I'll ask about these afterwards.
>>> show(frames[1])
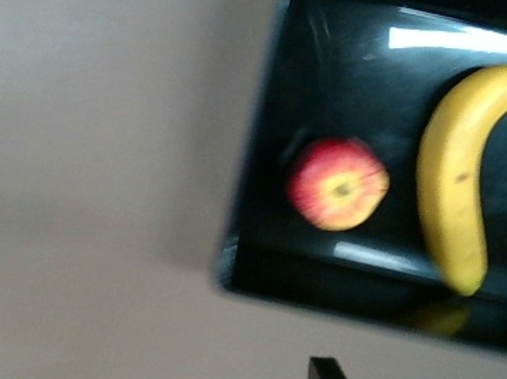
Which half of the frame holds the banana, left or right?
right

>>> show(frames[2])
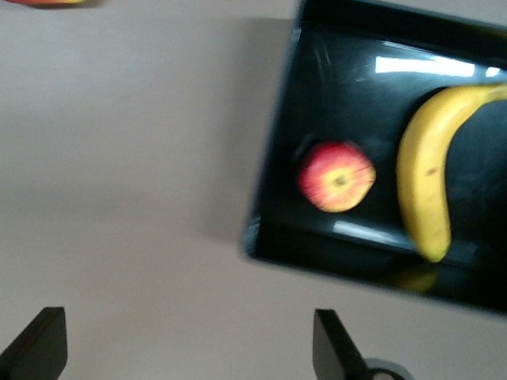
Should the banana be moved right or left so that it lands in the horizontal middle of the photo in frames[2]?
left

